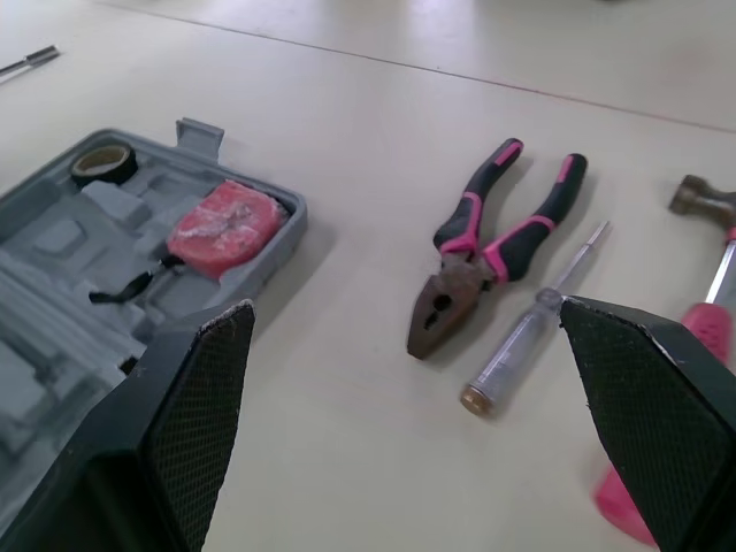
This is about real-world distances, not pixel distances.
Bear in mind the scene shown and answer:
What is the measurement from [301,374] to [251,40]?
361 millimetres

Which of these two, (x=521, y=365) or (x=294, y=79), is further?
(x=294, y=79)

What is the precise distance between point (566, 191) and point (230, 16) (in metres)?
0.41

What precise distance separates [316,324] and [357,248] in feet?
0.16

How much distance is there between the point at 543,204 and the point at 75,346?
0.795ft

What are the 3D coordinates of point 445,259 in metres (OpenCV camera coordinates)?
(0.037, -0.008, 0.221)

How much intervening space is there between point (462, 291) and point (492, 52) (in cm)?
24.8

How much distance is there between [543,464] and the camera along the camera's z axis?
16.7 cm

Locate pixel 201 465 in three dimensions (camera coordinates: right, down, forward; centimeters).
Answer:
(-2.6, 3.0, 7.0)

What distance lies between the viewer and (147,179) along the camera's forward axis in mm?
305

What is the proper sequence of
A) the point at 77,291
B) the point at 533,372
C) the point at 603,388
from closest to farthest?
the point at 603,388
the point at 533,372
the point at 77,291

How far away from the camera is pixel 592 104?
29.9cm

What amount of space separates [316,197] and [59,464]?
0.23 metres

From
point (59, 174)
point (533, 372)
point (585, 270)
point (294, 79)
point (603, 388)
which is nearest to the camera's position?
point (603, 388)

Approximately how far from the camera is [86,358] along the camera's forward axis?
204 mm

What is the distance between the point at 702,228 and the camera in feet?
0.72

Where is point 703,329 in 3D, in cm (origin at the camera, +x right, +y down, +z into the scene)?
(13.2, 2.2, 17.5)

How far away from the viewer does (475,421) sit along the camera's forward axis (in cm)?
18.1

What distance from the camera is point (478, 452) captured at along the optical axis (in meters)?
0.17

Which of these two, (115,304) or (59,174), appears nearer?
(115,304)

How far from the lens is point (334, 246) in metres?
0.25

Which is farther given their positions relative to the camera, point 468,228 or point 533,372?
point 468,228

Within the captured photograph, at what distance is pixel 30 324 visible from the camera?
0.730 ft
